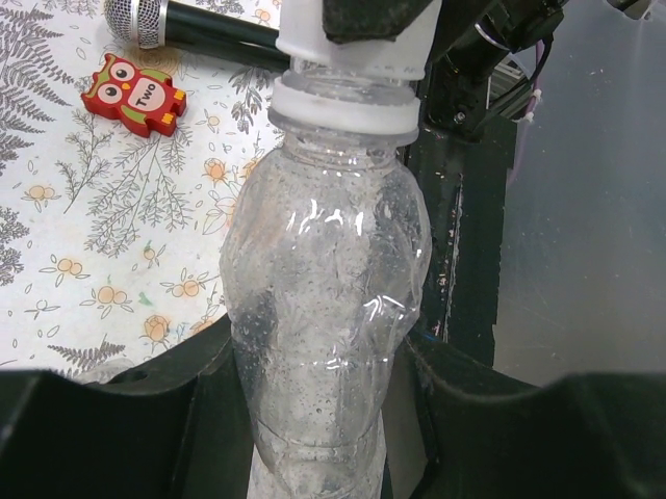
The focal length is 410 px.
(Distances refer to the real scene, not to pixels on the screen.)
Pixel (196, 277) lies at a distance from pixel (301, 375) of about 258 mm.
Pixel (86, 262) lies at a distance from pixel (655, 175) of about 666 mm.
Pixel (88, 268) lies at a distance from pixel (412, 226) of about 291 mm.
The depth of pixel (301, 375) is 86 mm.
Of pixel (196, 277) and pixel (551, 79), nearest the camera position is pixel (196, 277).
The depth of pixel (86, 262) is 303 mm.
